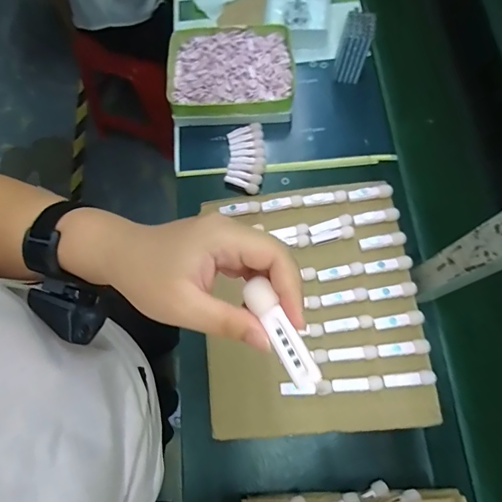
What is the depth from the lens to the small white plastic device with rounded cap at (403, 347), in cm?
52.2
